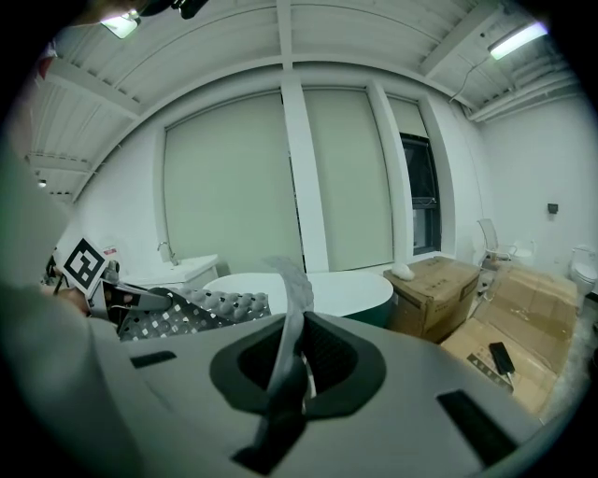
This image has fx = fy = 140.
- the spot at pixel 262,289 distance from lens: 3.9 ft
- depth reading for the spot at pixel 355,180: 4.5 ft
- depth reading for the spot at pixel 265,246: 4.7 ft
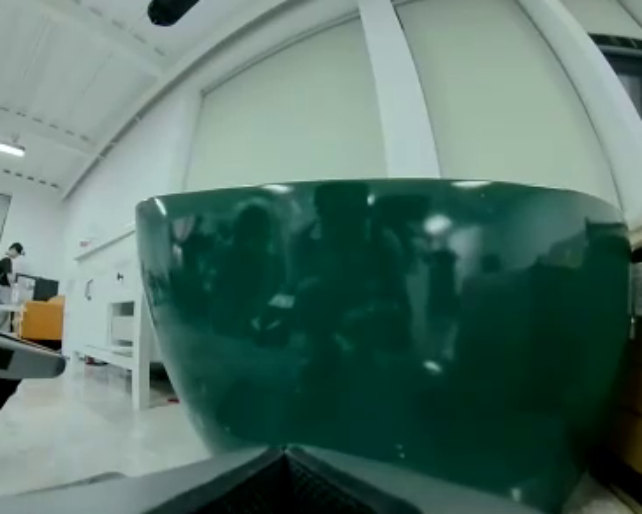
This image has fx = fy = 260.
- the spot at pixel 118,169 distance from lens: 8.8 ft
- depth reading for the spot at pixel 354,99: 5.1 ft
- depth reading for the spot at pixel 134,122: 9.2 ft
